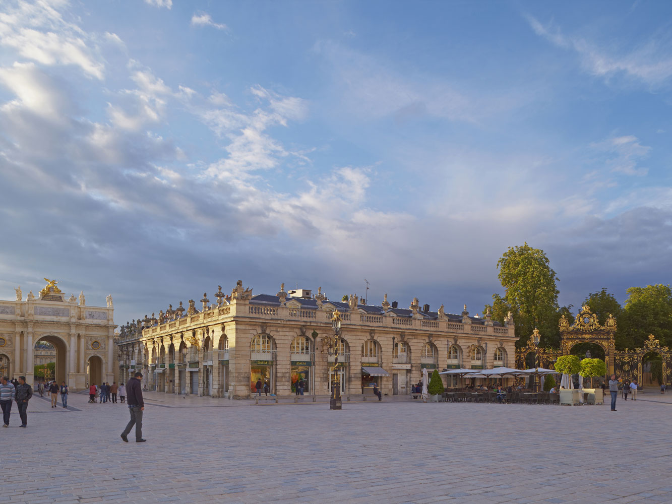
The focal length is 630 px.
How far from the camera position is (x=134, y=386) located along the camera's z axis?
49.7ft

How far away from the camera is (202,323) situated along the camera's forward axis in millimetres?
50858

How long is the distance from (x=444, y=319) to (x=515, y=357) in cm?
1000

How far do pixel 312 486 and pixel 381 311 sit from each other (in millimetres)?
49462

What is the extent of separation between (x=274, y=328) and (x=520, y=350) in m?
26.6

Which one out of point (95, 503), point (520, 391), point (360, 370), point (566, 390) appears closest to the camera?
point (95, 503)

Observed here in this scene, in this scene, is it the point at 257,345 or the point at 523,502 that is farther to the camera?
the point at 257,345

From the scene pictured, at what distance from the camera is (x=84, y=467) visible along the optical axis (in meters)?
11.1

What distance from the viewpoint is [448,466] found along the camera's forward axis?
37.2 feet

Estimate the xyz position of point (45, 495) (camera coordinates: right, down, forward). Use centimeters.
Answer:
(-402, 337, 861)

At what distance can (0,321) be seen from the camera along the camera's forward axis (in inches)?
3032

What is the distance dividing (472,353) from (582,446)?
4602 cm

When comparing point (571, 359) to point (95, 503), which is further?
point (571, 359)

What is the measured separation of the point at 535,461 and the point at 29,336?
7894 centimetres

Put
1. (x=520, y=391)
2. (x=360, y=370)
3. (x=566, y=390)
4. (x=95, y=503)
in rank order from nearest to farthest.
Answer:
(x=95, y=503) < (x=566, y=390) < (x=520, y=391) < (x=360, y=370)

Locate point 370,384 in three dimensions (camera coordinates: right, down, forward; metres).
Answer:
(2.87, 11.01, 52.30)

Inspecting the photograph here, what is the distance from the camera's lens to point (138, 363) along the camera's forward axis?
75658 mm

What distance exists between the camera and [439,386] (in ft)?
136

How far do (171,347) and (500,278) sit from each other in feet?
118

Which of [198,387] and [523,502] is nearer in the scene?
[523,502]

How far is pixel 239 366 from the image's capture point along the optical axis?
4432 cm

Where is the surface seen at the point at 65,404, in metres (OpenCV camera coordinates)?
(-14.63, 8.29, 33.80)

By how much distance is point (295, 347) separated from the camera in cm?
4769
